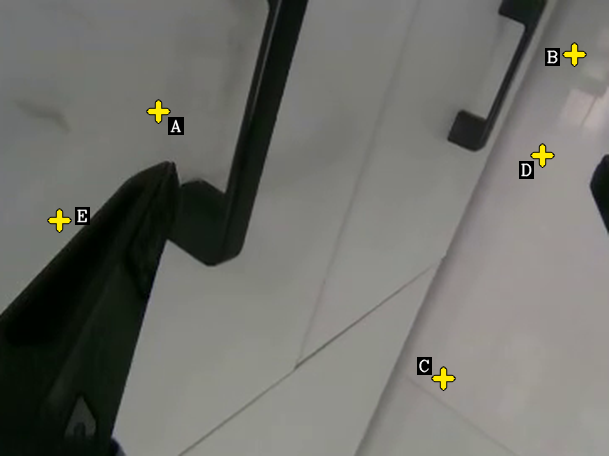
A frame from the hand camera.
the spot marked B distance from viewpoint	45.5 centimeters
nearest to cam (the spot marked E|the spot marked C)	the spot marked E
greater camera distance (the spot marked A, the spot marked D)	the spot marked D
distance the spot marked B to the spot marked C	36.5 centimeters
